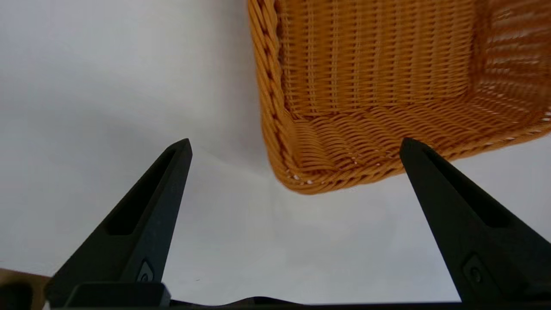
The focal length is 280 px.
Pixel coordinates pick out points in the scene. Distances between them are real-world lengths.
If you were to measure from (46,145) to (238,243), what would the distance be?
0.607ft

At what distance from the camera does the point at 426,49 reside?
0.266 meters

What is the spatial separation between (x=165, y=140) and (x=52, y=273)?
0.501 ft

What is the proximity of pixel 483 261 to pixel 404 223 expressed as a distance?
0.952ft

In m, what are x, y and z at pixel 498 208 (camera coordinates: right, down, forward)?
(0.064, 0.015, 0.081)

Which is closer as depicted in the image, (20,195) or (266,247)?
(20,195)

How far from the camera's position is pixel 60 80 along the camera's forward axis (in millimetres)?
210

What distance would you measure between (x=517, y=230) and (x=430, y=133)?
192 mm

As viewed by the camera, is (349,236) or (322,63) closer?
(322,63)

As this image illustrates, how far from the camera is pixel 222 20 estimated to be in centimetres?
23.2

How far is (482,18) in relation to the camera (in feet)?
0.873

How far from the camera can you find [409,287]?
371mm

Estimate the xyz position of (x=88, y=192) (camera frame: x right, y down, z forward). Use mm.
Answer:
(-162, 29, 234)

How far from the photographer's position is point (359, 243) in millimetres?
330

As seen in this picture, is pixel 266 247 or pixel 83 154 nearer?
pixel 83 154

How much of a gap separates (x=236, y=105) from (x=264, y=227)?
0.417 ft

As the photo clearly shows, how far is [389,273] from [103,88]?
0.373 metres

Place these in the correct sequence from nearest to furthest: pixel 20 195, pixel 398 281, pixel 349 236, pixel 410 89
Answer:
1. pixel 20 195
2. pixel 410 89
3. pixel 349 236
4. pixel 398 281

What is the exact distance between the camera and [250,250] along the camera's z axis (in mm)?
291

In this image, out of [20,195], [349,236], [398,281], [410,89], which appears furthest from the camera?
[398,281]

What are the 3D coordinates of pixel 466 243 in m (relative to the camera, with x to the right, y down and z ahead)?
(0.055, 0.025, 0.081)

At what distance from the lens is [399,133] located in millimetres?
246

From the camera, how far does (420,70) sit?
10.66 inches
